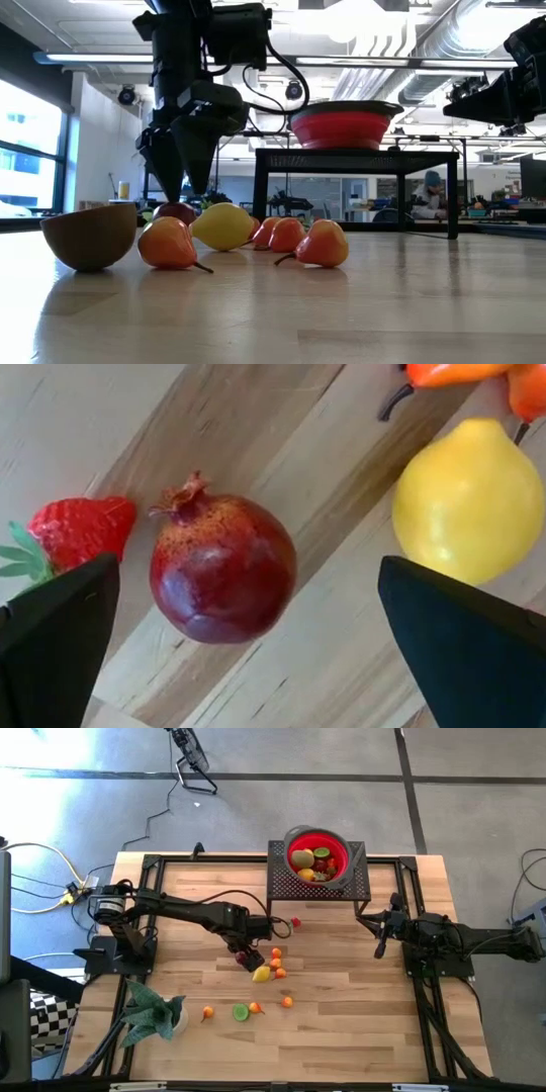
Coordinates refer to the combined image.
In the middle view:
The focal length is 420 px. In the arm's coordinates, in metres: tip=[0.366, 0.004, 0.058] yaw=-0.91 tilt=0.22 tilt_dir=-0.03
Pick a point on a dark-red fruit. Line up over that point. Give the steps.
Dark-red fruit: at (222, 568)
Going straight down, the gripper lands at: (243, 570)
Offset right in the image ~ -0.006 m
Offset up in the image ~ 0.001 m
Image right, in the arm's axes = (cos(yaw), sin(yaw)) = (cos(-0.91), sin(-0.91)) = (0.614, -0.790)
Image up, in the arm's axes = (-sin(yaw), cos(yaw)) = (0.790, 0.614)
Move = offset right * image right + offset up * image up = -0.006 * (0.614, -0.790) + 0.001 * (0.790, 0.614) = (-0.003, 0.005) m
Goal = tip + move = (0.366, 0.004) + (-0.003, 0.005) = (0.363, 0.009) m
Distance to move = sqrt((-0.003)**2 + 0.005**2) = 0.006 m
Lined up already (within 0.02 m)? 0.006 < 0.02, so yes
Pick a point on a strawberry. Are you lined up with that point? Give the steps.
Strawberry: at (67, 535)
Going straight down, the gripper lands at: (243, 570)
Offset right in the image ~ -0.051 m
Offset up in the image ~ 0.008 m
Image right, in the arm's axes = (cos(yaw), sin(yaw)) = (cos(-0.91), sin(-0.91)) = (0.614, -0.790)
Image up, in the arm's axes = (-sin(yaw), cos(yaw)) = (0.790, 0.614)
Move = offset right * image right + offset up * image up = -0.051 * (0.614, -0.790) + 0.008 * (0.790, 0.614) = (-0.025, 0.045) m
Goal = tip + move = (0.366, 0.004) + (-0.025, 0.045) = (0.341, 0.049) m
Distance to move = sqrt((-0.025)**2 + 0.045**2) = 0.051 m
Lined up (within 0.02 m)? 0.051 >= 0.02, so no
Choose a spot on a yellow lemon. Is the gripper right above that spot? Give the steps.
Yellow lemon: at (467, 504)
Going straight down, the gripper lands at: (243, 570)
Offset right in the image ~ 0.069 m
Offset up in the image ~ 0.017 m
Image right, in the arm's axes = (cos(yaw), sin(yaw)) = (cos(-0.91), sin(-0.91)) = (0.614, -0.790)
Image up, in the arm's axes = (-sin(yaw), cos(yaw)) = (0.790, 0.614)
Move = offset right * image right + offset up * image up = 0.069 * (0.614, -0.790) + 0.017 * (0.790, 0.614) = (0.056, -0.044) m
Goal = tip + move = (0.366, 0.004) + (0.056, -0.044) = (0.422, -0.040) m
Distance to move = sqrt(0.056**2 + (-0.044)**2) = 0.071 m
Lined up (within 0.02 m)? 0.071 >= 0.02, so no
